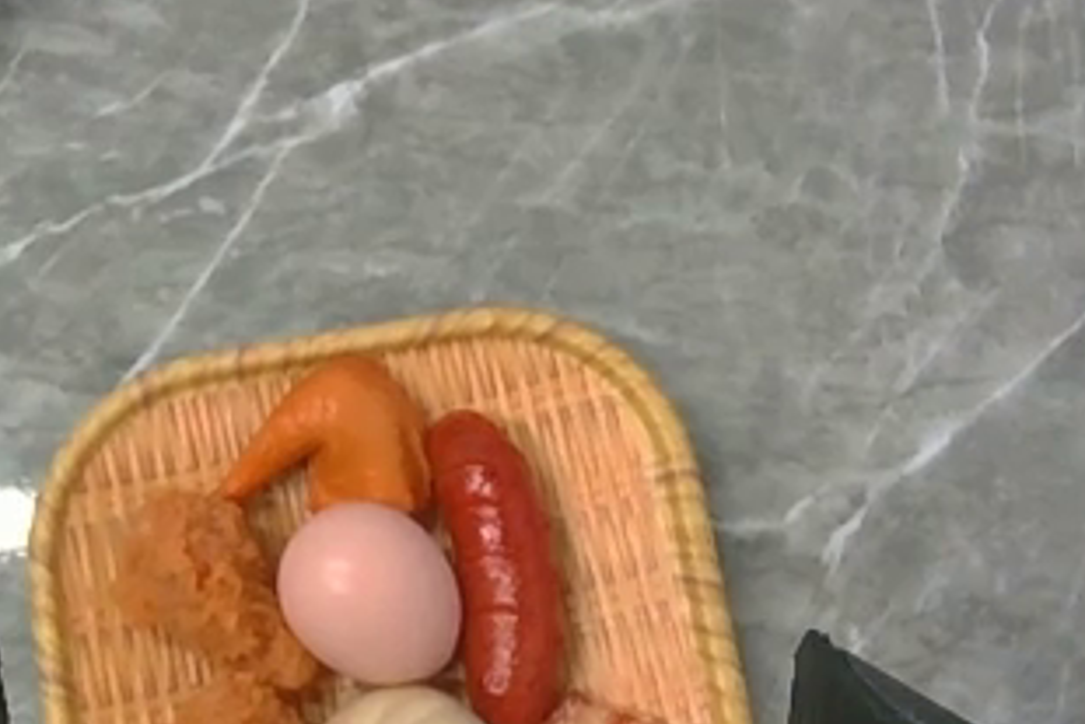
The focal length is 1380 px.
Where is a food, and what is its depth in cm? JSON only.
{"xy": [365, 599], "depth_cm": 37.9}
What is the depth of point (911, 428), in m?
0.433
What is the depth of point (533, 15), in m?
0.465
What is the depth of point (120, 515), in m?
0.414
